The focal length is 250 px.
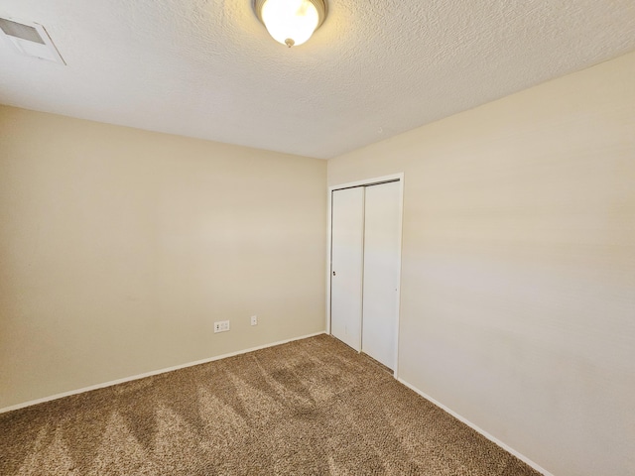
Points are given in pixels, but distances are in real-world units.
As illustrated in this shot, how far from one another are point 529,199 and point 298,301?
2636mm

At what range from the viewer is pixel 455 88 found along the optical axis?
1608 mm

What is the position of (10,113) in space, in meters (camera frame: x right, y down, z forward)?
(-2.39, -0.97, 1.94)

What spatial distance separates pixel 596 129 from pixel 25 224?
394 cm

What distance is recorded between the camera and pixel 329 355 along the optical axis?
2.97m

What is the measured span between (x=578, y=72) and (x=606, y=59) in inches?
4.4

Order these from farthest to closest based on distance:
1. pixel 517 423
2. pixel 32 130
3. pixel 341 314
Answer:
pixel 341 314, pixel 32 130, pixel 517 423

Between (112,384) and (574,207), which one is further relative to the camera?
(112,384)

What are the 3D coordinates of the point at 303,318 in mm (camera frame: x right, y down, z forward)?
(-197, 1109, 3408)

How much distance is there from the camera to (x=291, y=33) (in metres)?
1.02

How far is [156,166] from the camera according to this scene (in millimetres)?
2439

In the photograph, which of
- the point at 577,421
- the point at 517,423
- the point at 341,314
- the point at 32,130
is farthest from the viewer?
the point at 341,314

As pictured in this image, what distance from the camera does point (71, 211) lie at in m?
2.13

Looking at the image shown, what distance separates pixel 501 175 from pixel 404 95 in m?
0.87

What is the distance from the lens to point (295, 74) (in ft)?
4.81

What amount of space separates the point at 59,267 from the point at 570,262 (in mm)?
3723

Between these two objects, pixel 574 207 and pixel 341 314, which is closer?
pixel 574 207

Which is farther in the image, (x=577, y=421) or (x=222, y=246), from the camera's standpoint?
(x=222, y=246)

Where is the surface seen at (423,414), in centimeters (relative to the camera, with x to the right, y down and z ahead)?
(87, 145, 204)

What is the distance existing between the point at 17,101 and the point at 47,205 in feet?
2.56

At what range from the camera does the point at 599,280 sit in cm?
134

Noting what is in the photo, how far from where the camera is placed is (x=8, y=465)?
155 centimetres

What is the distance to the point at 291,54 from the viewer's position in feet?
4.23
